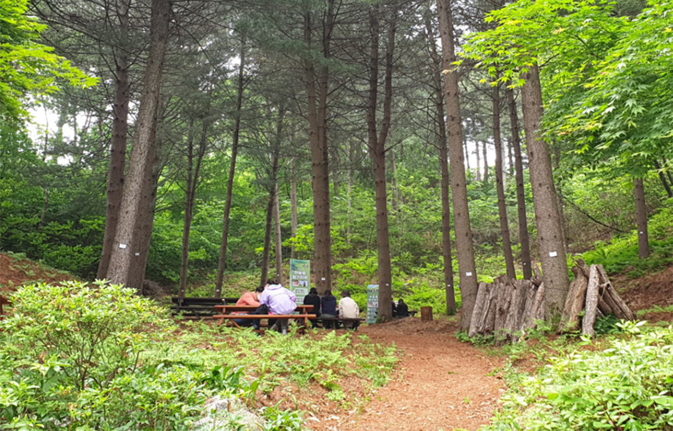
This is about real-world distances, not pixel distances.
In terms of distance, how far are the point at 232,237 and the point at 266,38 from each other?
58.7 ft

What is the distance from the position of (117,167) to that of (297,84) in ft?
23.3

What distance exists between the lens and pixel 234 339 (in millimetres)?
7488

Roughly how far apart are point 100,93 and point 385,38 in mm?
10238

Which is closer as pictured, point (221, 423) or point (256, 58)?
point (221, 423)

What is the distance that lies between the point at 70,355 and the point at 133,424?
34.5 inches

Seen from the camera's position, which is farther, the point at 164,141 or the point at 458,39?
the point at 164,141

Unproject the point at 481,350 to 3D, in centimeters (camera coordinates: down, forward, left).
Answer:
(268, 897, -287)

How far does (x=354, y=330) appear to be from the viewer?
11.0 m

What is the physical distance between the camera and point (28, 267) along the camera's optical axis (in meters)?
14.8

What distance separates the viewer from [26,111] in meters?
8.59

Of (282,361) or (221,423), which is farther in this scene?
(282,361)

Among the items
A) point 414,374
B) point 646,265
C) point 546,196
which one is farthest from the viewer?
point 646,265

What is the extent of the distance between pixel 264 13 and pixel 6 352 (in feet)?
34.4

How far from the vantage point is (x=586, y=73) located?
8.65 metres

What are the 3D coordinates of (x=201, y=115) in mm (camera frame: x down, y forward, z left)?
(-4063, 18328, 5469)

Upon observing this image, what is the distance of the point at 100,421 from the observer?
3498mm

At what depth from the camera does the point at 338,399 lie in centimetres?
539

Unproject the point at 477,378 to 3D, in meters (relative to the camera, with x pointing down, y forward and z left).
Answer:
(2.38, 6.61, -2.06)

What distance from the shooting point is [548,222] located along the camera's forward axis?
9.05m

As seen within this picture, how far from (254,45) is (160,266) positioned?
571 inches

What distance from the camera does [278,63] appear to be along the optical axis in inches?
643

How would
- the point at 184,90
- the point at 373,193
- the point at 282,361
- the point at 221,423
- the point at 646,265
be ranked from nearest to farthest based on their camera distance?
the point at 221,423 → the point at 282,361 → the point at 646,265 → the point at 184,90 → the point at 373,193
